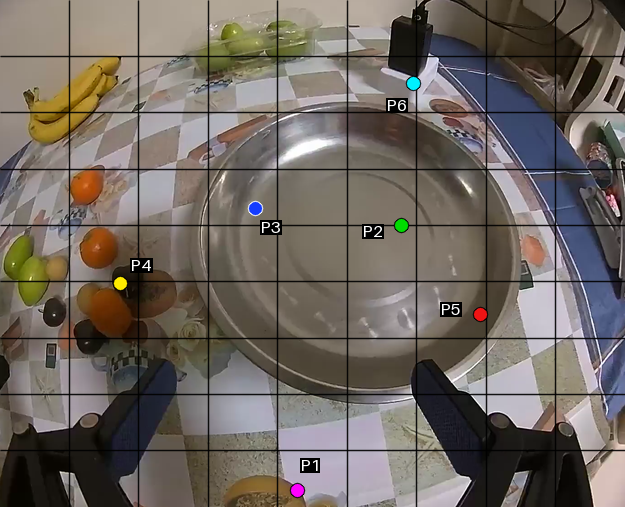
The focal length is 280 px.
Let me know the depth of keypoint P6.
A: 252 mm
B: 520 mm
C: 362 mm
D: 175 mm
A
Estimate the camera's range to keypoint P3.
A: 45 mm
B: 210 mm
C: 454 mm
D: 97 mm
B
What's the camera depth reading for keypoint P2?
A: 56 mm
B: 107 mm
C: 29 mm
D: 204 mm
D
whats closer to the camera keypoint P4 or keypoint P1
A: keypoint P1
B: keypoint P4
A
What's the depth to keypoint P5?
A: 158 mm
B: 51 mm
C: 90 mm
A
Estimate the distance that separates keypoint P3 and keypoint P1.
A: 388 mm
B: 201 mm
B
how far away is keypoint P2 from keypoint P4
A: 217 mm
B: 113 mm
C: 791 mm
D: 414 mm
A
